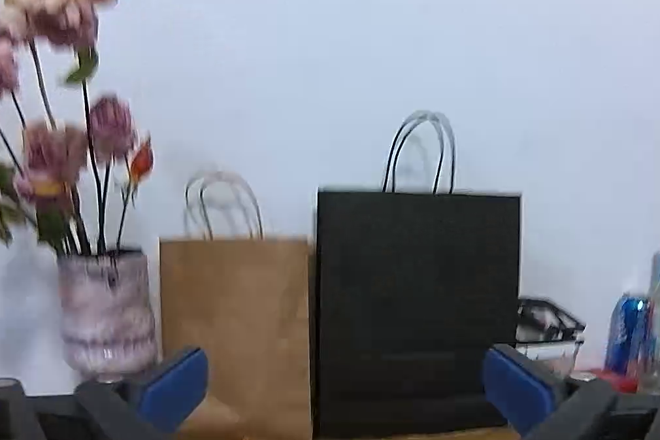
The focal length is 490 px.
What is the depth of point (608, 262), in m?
0.724
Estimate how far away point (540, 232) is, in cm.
70.8
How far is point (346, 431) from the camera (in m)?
0.582
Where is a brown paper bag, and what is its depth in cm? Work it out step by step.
Location: (236, 297)
Endpoints: (233, 175), (236, 435)
Span in pixels = √((236 - 233)² + (435 - 175)²) = 260 px
True span ≈ 35.1 cm
Depth = focal length · true span / span in pixels = 490 · 35.1 / 260 = 66.2 cm
